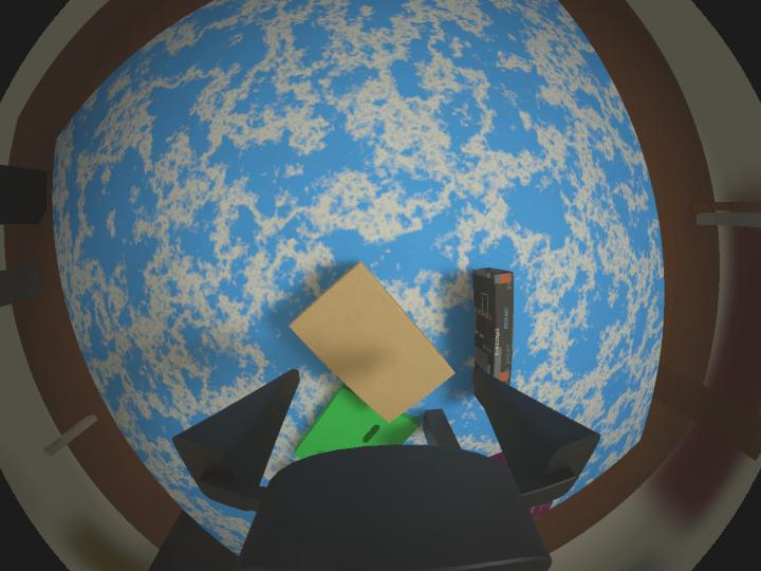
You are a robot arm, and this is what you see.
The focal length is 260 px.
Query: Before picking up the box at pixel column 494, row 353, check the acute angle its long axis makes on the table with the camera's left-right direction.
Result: Approx. 84°
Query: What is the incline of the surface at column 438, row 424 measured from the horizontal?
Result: Approx. 90°
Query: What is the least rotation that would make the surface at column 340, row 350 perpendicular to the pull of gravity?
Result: Approx. 0°
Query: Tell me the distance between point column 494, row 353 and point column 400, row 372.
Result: Approx. 0.08 metres
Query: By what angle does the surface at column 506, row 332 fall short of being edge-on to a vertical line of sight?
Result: Approx. 90°
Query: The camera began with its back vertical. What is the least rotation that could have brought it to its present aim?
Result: Approx. 81°
